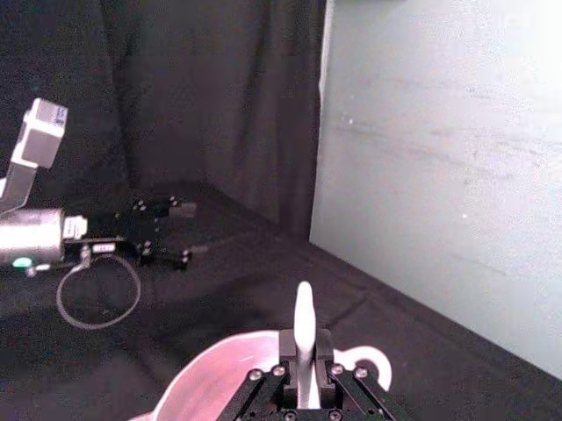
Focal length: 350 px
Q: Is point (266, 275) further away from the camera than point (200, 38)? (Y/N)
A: N
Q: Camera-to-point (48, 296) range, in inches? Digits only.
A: 17.3
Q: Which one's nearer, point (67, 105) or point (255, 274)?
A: point (255, 274)
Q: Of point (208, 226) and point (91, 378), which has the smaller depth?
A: point (91, 378)
